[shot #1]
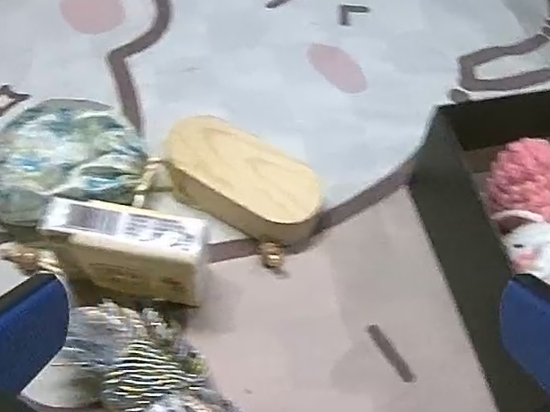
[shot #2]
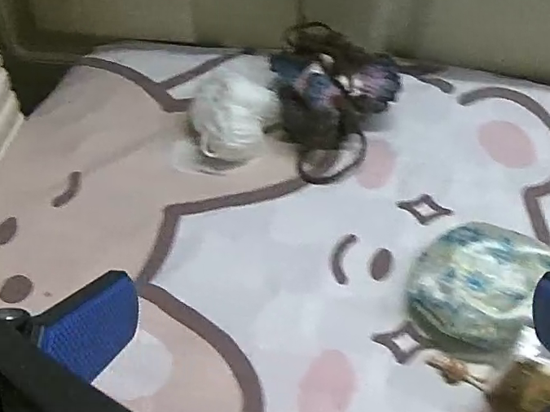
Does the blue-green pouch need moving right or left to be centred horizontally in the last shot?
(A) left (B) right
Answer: A
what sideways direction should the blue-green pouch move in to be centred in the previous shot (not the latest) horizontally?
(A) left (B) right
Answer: B
